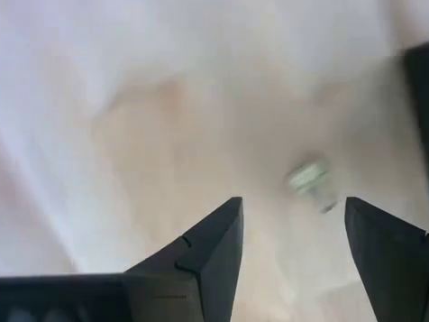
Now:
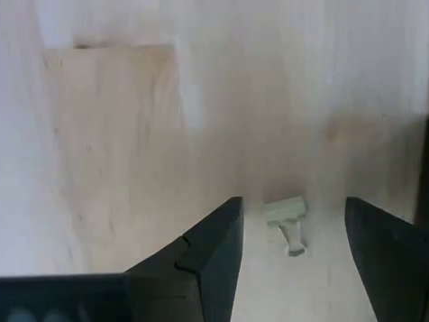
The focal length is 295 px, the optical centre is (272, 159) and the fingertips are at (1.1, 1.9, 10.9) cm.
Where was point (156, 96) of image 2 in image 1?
[177, 119]
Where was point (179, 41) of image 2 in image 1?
[181, 70]
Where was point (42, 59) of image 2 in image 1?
[91, 122]
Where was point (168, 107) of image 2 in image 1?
[189, 124]
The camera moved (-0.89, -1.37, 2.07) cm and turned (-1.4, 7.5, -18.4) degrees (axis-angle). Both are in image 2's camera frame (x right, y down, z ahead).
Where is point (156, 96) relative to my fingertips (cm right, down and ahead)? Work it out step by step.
Match in image 1: (177, 119)
Lens distortion: small
Corrected for the turn = (177, 119) rotated by (1.4, -7.5, 18.4) degrees = (152, 74)
Disparity in y = 74 − 96 = -22 px
Pixels from centre = 74 − 159 = -85 px
Depth = (focal length × move down − pixels from centre × move ahead) ÷ disparity = (295 × (-1.37) − (-85) × 2.07) ÷ (-22) = (-404.15 − (-175.95)) ÷ (-22) = -228.2 ÷ (-22) = 10.4 cm
Right of the camera = (x − centre x) × depth ÷ focal length = (156 − 272) × 10.4 ÷ 295 = -4.1 cm
Down from the camera = (y − centre y) × depth ÷ focal length = (96 − 159) × 10.4 ÷ 295 = -2.2 cm
Offset = (right, down, depth) − fingertips = (-4.1, -2.2, 10.4) − (1.1, 1.9, 10.9) = (-5.2, -4.1, -0.5) cm
Is that point where the fingertips would close? no
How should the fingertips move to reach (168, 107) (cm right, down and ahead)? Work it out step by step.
Match in image 1: (189, 124)
Lens distortion: small
Corrected for the turn = (189, 124) rotated by (1.4, -7.5, 18.4) degrees = (163, 83)
Disparity in y = 83 − 107 = -24 px
Pixels from centre = 83 − 159 = -76 px
Depth = (focal length × move down − pixels from centre × move ahead) ÷ disparity = (295 × (-1.37) − (-76) × 2.07) ÷ (-24) = (-404.15 − (-157.32)) ÷ (-24) = -246.83 ÷ (-24) = 10.3 cm
Right of the camera = (x − centre x) × depth ÷ focal length = (168 − 272) × 10.3 ÷ 295 = -3.6 cm
Down from the camera = (y − centre y) × depth ÷ focal length = (107 − 159) × 10.3 ÷ 295 = -1.8 cm
Offset = (right, down, depth) − fingertips = (-3.6, -1.8, 10.3) − (1.1, 1.9, 10.9) = (-4.7, -3.7, -0.6) cm
Is that point where the fingertips would close? no
